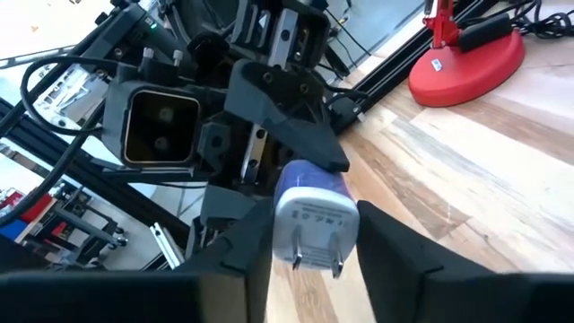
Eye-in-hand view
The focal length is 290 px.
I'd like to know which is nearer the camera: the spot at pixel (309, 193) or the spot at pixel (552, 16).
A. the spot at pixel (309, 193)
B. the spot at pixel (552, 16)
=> A. the spot at pixel (309, 193)
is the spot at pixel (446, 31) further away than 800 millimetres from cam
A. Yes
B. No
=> B. No
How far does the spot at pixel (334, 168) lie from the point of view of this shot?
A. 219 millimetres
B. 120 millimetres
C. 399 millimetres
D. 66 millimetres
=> B. 120 millimetres
